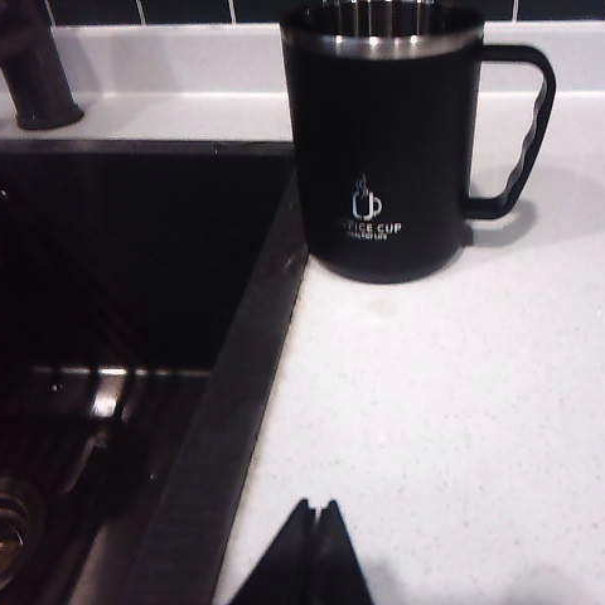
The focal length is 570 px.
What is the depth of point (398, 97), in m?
0.221
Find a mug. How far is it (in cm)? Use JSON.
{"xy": [383, 72], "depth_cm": 21.4}
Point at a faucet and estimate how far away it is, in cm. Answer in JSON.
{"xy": [10, 38], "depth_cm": 39.3}
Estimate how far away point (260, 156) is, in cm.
39.2
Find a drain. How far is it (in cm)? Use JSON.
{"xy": [5, 509], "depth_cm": 42.0}
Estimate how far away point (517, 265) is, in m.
0.288
